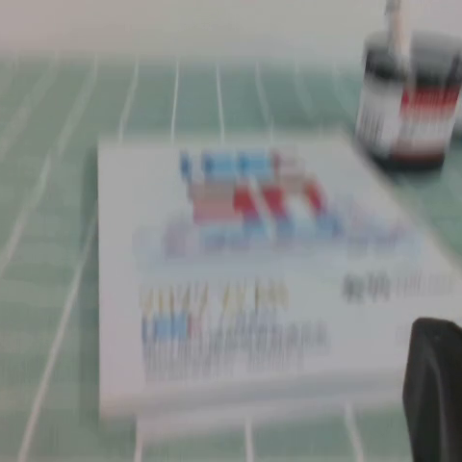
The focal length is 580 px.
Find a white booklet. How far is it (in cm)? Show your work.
Pixel: (266, 273)
Edges: (100, 279), (459, 269)
Apparent span = √((459 − 100)² + (279 − 269)²) = 359 px
Real span ≈ 21.3 cm
Depth = focal length × real span ÷ apparent span = 580 × 21.3 ÷ 359 = 34.4 cm
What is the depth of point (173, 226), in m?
0.38
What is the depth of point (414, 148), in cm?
48.3
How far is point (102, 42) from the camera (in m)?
0.72
